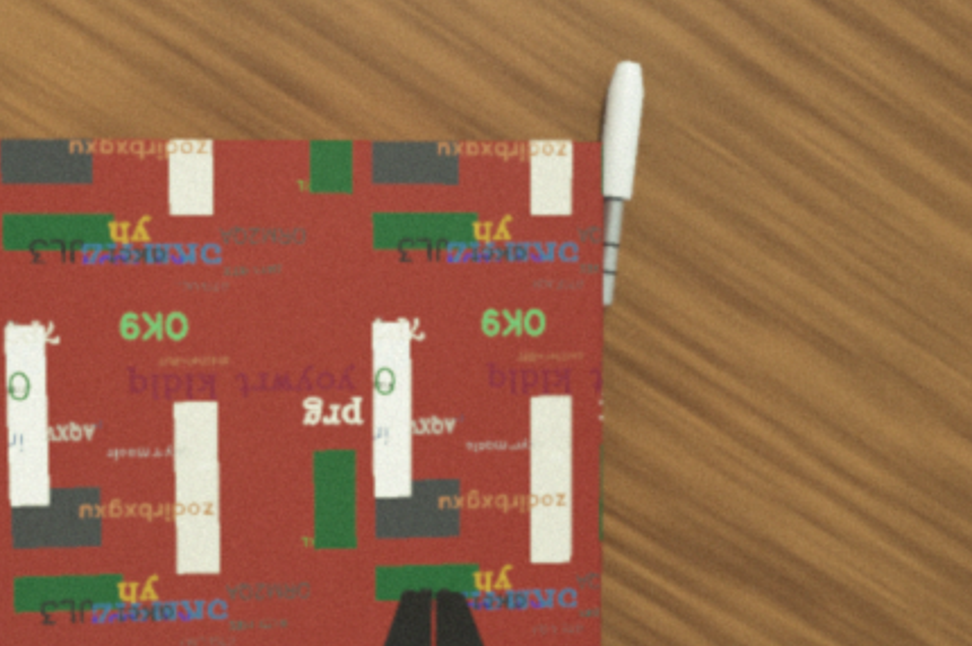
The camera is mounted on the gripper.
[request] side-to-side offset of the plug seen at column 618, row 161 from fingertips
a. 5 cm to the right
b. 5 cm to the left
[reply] a. 5 cm to the right
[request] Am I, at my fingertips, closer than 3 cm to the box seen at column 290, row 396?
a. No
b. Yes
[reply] a. No
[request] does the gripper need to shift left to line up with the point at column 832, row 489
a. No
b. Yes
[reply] a. No
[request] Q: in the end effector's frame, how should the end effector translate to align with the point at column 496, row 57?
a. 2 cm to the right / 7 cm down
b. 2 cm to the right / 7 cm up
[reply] b. 2 cm to the right / 7 cm up
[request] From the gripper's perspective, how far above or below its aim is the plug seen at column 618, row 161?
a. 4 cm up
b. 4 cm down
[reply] a. 4 cm up
